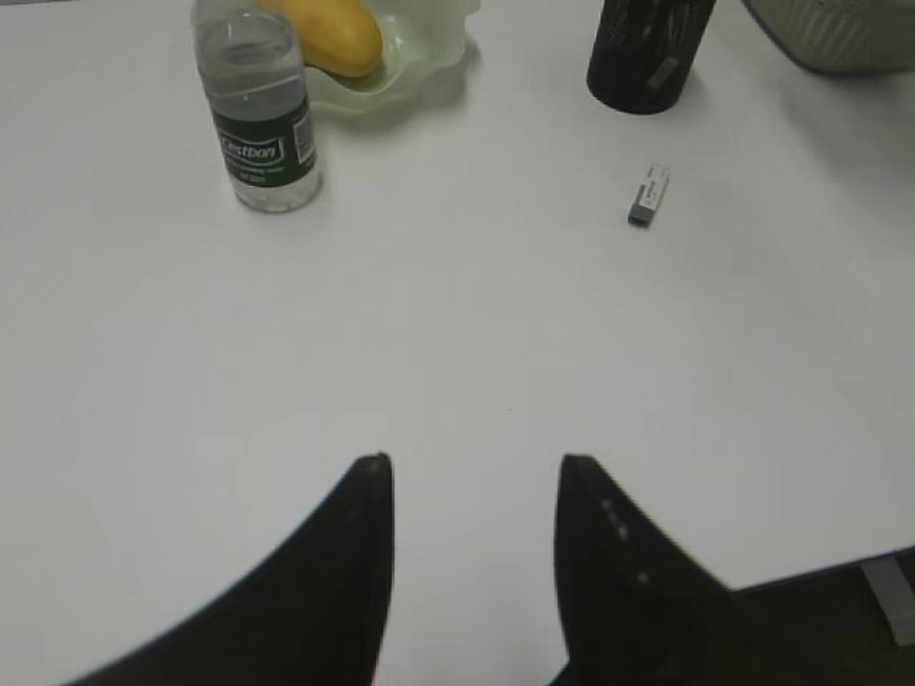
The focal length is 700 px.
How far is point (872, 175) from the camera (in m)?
0.572
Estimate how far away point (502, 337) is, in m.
0.440
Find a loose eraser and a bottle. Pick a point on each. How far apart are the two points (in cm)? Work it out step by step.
Loose eraser: pixel (651, 195), depth ≈ 51.7 cm
Bottle: pixel (259, 120), depth ≈ 41.9 cm
Gap in the image plane ≈ 26.0 cm
Depth gap = 51.7 - 41.9 = 9.8 cm
Distance = √(gap in the image plane² + depth gap²) = √(26.0² + 9.8²) = 27.8 cm
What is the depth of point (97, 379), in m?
0.397
